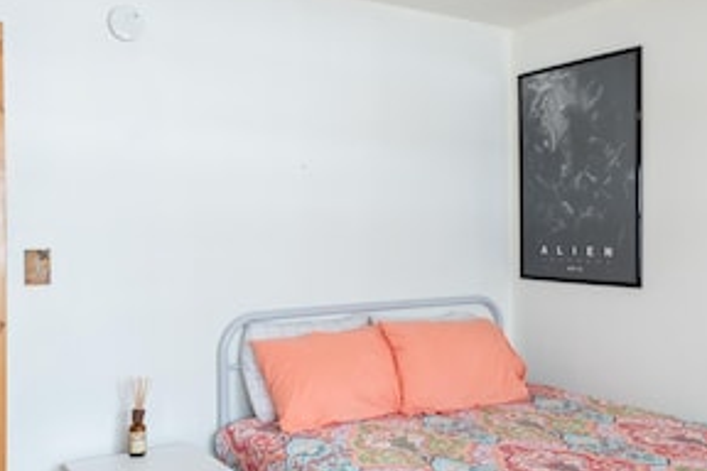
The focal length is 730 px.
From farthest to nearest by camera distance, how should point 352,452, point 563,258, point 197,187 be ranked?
point 563,258 → point 197,187 → point 352,452

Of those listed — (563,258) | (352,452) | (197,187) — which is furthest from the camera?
(563,258)

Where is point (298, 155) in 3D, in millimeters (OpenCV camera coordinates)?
(-239, -347, 3187)

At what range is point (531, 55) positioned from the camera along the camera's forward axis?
3.74m

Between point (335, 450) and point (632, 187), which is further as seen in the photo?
point (632, 187)

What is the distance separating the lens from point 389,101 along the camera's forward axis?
345 cm

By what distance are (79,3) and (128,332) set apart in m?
1.23

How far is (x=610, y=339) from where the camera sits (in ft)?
11.0

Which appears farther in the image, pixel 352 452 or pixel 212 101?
pixel 212 101

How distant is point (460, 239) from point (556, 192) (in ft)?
1.70

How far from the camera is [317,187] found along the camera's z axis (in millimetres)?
3247

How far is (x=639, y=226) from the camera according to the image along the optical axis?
3228mm

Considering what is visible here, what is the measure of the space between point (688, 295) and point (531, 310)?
86cm

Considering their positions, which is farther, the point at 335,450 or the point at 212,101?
the point at 212,101

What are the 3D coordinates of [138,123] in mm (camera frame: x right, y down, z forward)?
(-816, -425, 2786)

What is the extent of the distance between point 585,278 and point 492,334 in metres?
0.57

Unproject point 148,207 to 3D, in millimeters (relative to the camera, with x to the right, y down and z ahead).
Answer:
(-785, -108, 2810)

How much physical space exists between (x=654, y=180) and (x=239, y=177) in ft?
5.84

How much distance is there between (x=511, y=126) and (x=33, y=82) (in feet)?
7.68

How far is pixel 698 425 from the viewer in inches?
109

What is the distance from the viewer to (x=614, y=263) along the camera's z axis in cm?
333

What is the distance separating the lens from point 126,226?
2.76 meters

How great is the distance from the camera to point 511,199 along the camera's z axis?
3.85 meters
